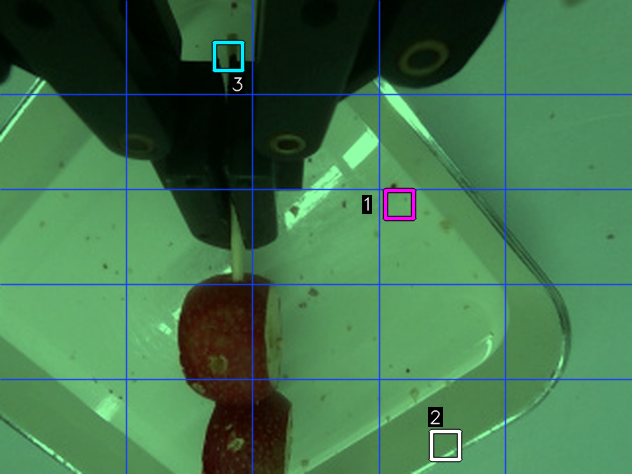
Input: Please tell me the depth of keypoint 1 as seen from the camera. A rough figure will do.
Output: Approximately 120mm.
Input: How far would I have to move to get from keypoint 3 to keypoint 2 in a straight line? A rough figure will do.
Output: Approximately 124mm.
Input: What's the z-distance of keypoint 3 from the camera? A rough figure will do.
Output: Approximately 88mm.
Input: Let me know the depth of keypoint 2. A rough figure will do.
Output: Approximately 133mm.
